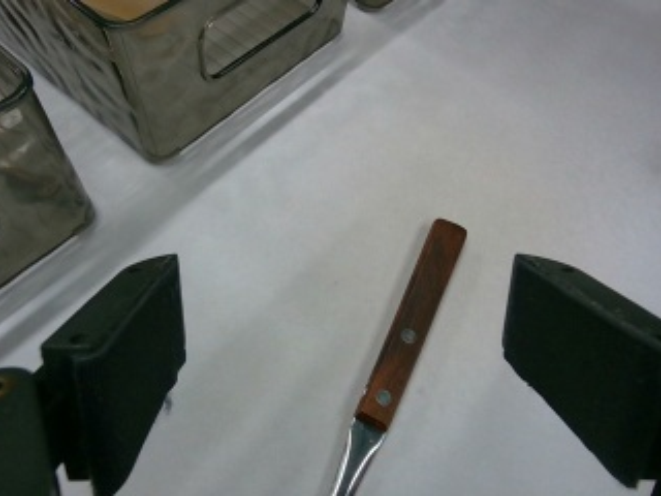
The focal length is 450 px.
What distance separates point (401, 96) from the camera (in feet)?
0.847

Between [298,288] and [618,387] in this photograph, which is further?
[298,288]

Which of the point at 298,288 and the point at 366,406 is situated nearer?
the point at 366,406

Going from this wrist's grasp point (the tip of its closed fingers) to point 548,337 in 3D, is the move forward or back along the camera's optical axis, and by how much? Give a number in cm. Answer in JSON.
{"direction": "back", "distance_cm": 2.6}

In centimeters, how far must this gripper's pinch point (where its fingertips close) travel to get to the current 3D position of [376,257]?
9.4

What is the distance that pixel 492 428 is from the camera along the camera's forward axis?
7.00 inches

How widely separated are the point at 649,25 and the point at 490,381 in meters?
0.298

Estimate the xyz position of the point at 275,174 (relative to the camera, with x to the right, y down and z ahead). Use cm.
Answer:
(-2.7, -3.6, 22.1)

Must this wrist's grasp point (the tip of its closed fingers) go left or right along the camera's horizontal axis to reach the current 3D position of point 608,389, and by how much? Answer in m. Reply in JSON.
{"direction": "right", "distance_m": 0.041}

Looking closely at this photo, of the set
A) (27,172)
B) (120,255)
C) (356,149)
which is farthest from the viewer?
(356,149)

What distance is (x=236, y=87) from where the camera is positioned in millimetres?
220

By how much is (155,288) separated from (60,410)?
0.026 meters

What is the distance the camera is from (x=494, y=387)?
186 mm

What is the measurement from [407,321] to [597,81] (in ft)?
0.715

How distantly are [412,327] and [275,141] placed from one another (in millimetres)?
117

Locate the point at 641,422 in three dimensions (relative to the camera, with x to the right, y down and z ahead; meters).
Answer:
(0.047, 0.026, 0.069)

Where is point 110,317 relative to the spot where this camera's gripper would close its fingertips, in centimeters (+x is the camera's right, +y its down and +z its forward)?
(-4.0, 0.4, -4.3)

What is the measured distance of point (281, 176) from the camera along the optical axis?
22.0cm

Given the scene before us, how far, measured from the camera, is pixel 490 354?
0.631ft

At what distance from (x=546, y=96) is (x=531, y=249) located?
111 millimetres

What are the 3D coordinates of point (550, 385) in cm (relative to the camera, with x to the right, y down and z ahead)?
(4.3, 2.7, 8.9)

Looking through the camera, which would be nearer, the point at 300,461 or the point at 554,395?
the point at 554,395

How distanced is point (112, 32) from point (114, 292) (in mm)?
113

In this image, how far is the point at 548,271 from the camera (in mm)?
90

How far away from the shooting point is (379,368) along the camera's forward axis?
0.173 metres

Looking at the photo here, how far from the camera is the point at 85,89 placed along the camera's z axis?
0.201m

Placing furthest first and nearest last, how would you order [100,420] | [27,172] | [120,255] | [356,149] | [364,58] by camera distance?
1. [364,58]
2. [356,149]
3. [120,255]
4. [27,172]
5. [100,420]
